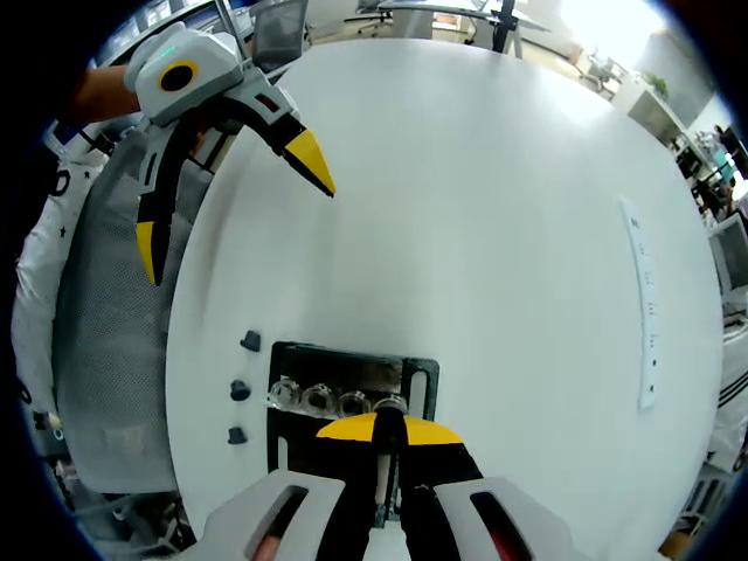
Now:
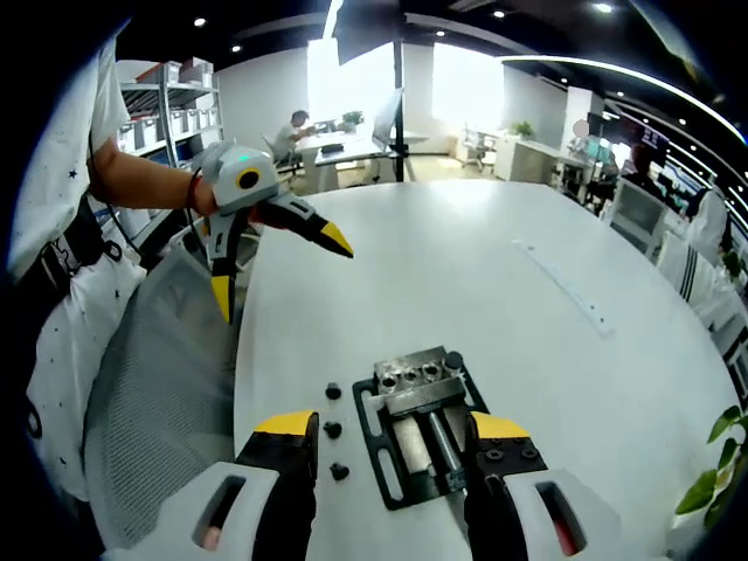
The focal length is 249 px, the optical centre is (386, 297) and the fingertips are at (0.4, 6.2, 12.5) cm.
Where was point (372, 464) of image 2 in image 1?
[267, 445]
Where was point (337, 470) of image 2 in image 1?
[236, 435]
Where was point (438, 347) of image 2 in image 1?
[396, 364]
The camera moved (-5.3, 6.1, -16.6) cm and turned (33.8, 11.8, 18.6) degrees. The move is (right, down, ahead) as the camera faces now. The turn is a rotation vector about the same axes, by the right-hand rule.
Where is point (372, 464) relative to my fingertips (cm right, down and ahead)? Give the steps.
Same point in image 1: (267, 445)
Lens distortion: too large to triangulate
Depth ~ 20.9 cm
Right of the camera ~ -1.4 cm
Down from the camera ~ 16.8 cm
Offset = (right, down, depth) - fingertips = (-1.4, 16.8, 20.9) - (0.4, 6.2, 12.5) = (-1.8, 10.6, 8.4) cm
If I closed now, would that point be between the fingertips? no
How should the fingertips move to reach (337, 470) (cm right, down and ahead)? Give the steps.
Same point in image 1: (236, 435)
Lens distortion: too large to triangulate
Depth ~ 19.5 cm
Right of the camera ~ -4.7 cm
Down from the camera ~ 16.7 cm
Offset = (right, down, depth) - fingertips = (-4.7, 16.7, 19.5) - (0.4, 6.2, 12.5) = (-5.1, 10.5, 7.0) cm
If I closed now, would that point be between the fingertips? no
